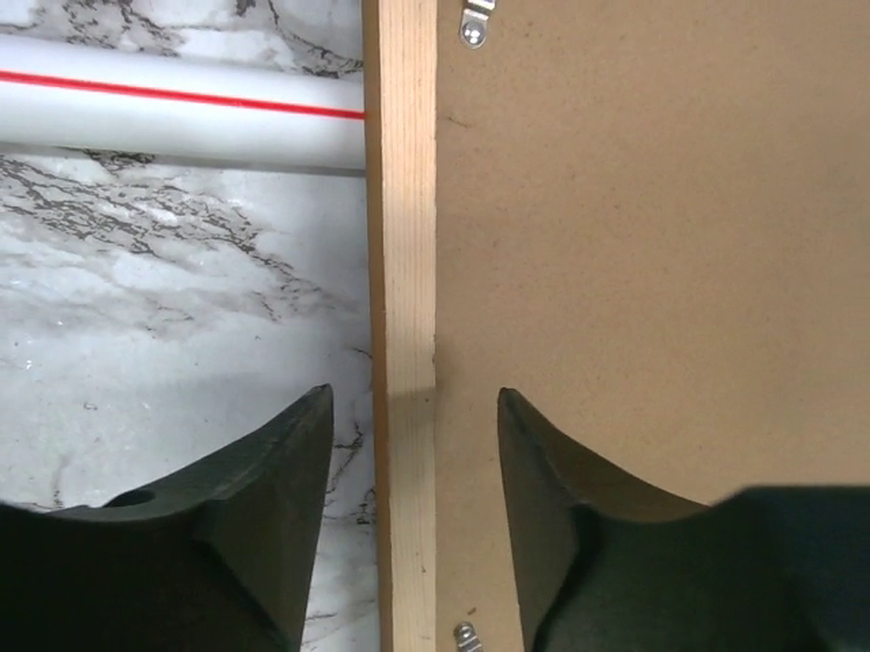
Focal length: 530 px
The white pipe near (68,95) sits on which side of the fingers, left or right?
My answer: left.
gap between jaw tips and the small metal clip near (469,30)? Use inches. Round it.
I'd put it at 4 inches.
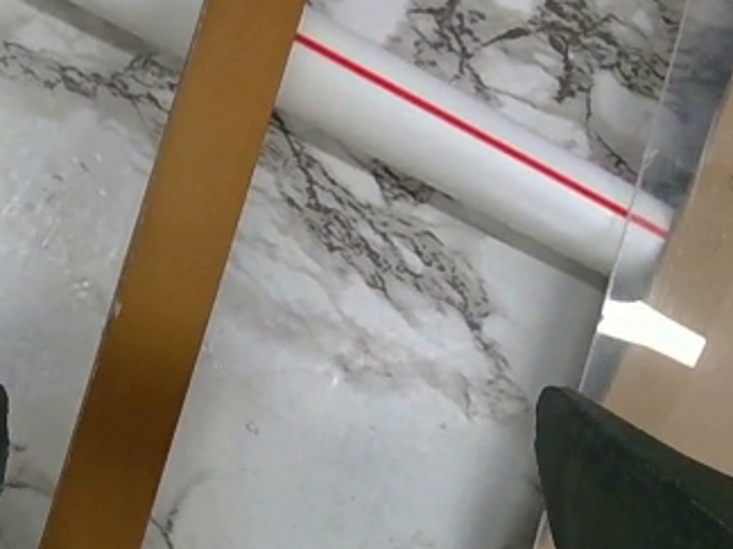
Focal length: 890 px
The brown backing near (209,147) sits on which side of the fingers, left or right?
My answer: left.
